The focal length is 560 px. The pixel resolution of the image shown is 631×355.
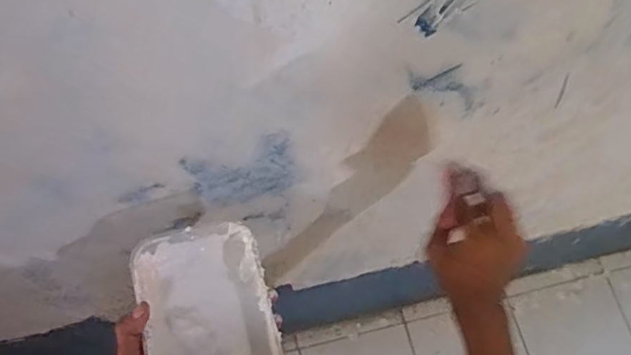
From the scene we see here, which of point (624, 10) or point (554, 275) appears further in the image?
point (554, 275)

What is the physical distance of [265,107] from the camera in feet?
1.58

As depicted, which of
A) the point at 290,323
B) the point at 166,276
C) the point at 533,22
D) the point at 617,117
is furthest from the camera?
the point at 290,323

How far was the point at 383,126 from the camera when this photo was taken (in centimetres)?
56.5

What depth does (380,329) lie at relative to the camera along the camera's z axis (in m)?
1.58

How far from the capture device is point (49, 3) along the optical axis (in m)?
0.33

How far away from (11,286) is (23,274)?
0.155 feet

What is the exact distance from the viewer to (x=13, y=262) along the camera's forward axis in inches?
25.46

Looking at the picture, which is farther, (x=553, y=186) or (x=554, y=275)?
(x=554, y=275)

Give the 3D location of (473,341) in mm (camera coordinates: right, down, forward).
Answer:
(147, 153, 509)

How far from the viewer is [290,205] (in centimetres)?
68.9

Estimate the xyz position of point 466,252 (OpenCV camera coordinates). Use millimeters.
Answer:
(140, 70, 513)

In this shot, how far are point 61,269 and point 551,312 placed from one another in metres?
1.36

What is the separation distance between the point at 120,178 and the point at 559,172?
2.063 ft

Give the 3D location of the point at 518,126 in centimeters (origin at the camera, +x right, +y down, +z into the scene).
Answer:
(23.4, -5.9, 64.3)

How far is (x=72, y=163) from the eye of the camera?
19.36 inches

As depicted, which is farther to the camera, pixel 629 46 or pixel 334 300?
pixel 334 300

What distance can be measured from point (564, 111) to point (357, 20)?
34.4 cm

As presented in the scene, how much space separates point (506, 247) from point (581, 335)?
1239 millimetres

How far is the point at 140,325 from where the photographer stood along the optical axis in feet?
1.58

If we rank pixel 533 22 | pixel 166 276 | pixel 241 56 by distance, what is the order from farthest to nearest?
pixel 166 276, pixel 533 22, pixel 241 56

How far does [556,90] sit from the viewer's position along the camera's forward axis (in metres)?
0.58

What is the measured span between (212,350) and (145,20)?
0.30 m
